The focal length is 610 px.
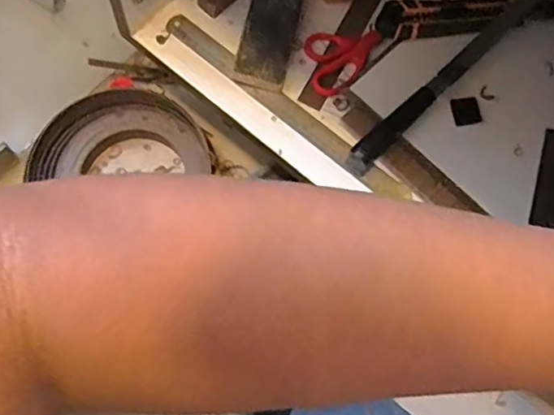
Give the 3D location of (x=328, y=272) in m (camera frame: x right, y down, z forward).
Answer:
(0.017, 0.021, 0.199)

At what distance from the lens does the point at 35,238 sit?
0.185 meters

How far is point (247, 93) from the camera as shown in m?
0.700

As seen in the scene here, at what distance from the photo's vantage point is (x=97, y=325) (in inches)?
7.19

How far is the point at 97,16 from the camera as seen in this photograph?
2.971 ft

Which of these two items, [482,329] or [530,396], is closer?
[482,329]

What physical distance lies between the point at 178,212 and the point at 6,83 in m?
0.826

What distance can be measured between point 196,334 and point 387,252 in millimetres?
67

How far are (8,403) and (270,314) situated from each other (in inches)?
3.12

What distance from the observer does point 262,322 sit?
0.640 ft

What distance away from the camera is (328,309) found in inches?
7.82

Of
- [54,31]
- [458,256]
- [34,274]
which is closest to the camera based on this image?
[34,274]

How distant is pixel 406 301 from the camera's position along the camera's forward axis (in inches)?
7.93

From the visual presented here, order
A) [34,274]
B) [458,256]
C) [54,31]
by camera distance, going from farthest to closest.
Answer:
1. [54,31]
2. [458,256]
3. [34,274]

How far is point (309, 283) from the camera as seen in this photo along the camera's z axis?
19.7cm

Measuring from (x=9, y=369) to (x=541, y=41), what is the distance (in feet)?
2.193

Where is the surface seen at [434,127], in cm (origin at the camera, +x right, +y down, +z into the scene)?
(16.5, -8.5, 64.0)

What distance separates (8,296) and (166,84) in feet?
2.350

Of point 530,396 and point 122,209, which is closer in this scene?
point 122,209

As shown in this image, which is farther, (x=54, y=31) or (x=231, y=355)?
(x=54, y=31)

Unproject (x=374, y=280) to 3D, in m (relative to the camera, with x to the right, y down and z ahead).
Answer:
(0.032, 0.024, 0.200)

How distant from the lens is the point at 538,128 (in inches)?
25.63
